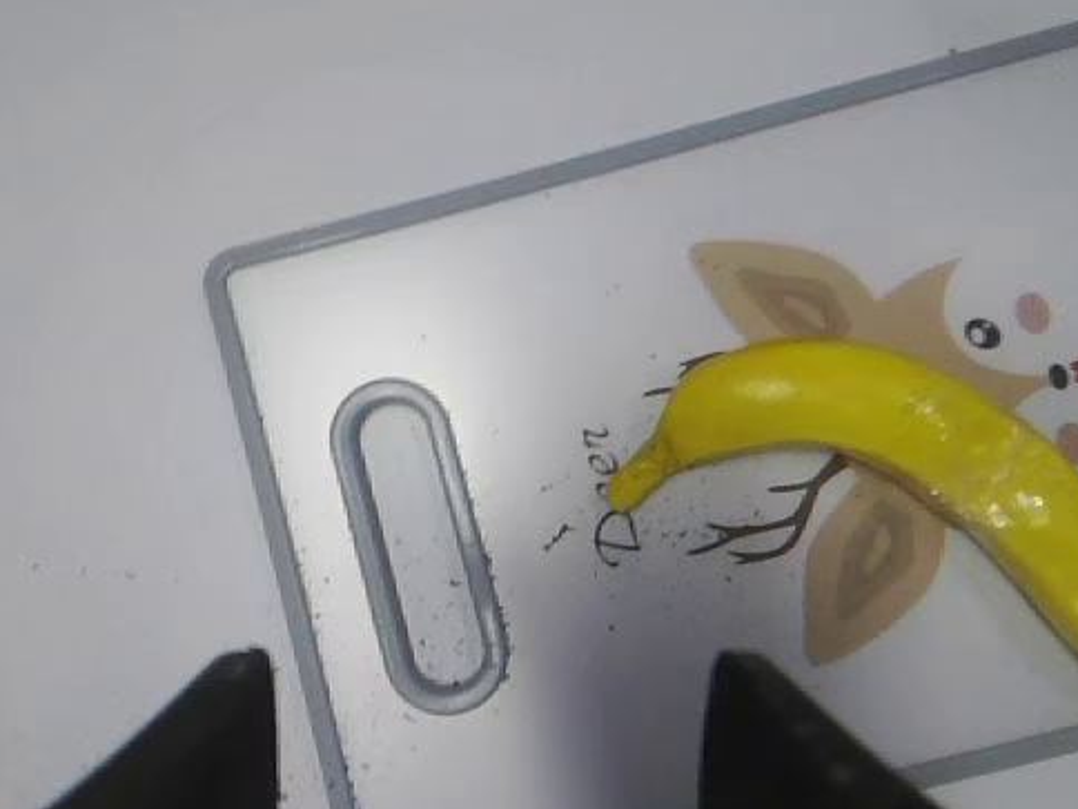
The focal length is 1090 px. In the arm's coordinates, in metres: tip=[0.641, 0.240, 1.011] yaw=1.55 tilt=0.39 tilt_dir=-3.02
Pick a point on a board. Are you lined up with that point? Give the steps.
Board: at (308, 656)
Where the gripper would land: (517, 564)
Offset right in the image ≈ -0.068 m
Offset up in the image ≈ -0.030 m
Image right, in the arm's axes = (cos(yaw), sin(yaw)) = (cos(1.55), sin(1.55)) = (0.021, 1.000)
Image up, in the arm's axes = (-sin(yaw), cos(yaw)) = (-1.000, 0.021)
Move = offset right × image right + offset up × image up = -0.068 × (0.021, 1.000) + (-0.030) × (-1.000, 0.021) = (0.029, -0.069) m
Target = tip + move = (0.641, 0.240) + (0.029, -0.069) = (0.670, 0.171) m
Distance to move = √(0.029² + (-0.069)²) = 0.075 m
Lined up (within 0.02 m)? 0.075 ≥ 0.02, so no
